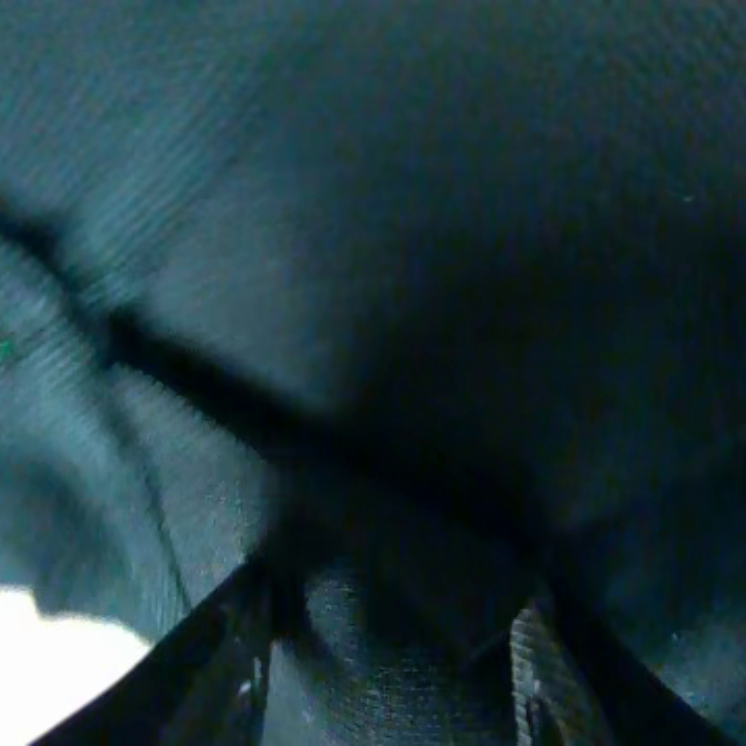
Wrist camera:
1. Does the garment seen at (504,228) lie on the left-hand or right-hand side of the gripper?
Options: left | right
right
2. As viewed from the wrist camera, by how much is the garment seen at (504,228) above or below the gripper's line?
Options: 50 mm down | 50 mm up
50 mm up
